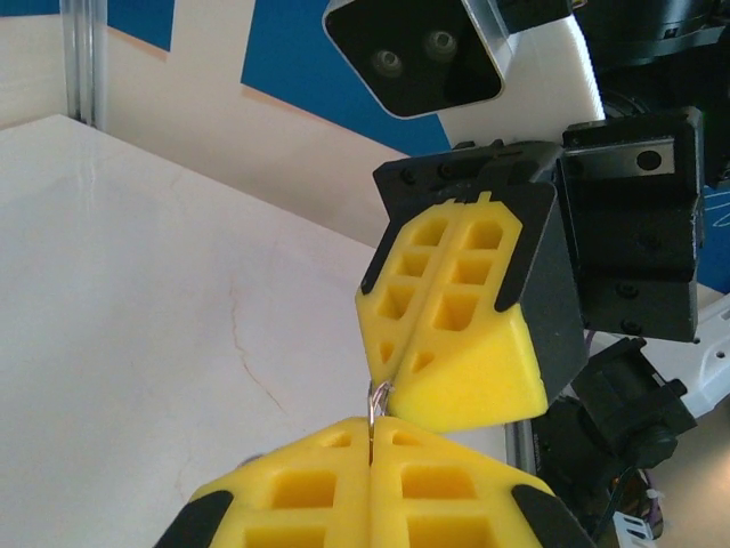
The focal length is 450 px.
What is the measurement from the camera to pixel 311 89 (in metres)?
0.629

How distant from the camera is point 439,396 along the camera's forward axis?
0.107 meters

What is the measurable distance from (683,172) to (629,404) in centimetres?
30.3

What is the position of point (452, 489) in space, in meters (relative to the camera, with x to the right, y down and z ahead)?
(0.014, 0.035, 0.072)

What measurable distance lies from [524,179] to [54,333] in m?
0.408

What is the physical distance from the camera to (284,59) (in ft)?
2.021

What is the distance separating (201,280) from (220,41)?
356mm

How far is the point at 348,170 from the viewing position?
67.9cm

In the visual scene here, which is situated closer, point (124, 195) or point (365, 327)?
point (365, 327)

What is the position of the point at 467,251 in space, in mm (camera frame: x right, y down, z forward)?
(27, -6, 120)

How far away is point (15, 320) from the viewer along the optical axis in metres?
0.376

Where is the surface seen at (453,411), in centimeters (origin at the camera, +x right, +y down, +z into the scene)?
(2.1, 3.4, 10.9)

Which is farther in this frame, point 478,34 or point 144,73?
point 144,73

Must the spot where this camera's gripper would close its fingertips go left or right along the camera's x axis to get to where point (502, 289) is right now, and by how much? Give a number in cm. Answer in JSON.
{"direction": "right", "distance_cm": 3.1}

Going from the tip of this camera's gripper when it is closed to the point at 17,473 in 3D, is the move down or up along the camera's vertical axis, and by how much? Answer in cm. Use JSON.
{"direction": "down", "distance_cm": 9.6}

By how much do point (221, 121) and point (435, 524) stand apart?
28.07 inches

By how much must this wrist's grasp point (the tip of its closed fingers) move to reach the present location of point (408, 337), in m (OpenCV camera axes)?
(0.010, -0.018, 0.022)

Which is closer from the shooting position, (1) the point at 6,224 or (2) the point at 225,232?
(1) the point at 6,224

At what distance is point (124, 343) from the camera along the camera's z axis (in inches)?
15.52

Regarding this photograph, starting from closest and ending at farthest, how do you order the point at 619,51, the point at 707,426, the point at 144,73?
the point at 619,51 < the point at 707,426 < the point at 144,73

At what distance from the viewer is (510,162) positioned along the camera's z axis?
5.12 inches

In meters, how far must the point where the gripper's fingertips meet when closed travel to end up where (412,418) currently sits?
0.018

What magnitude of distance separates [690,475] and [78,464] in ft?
2.038

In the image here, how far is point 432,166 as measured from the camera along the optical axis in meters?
0.157

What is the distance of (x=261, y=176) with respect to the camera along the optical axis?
28.08 inches

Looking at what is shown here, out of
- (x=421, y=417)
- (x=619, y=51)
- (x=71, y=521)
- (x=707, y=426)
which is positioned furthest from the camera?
(x=707, y=426)

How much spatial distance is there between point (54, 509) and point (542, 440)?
16.24 inches
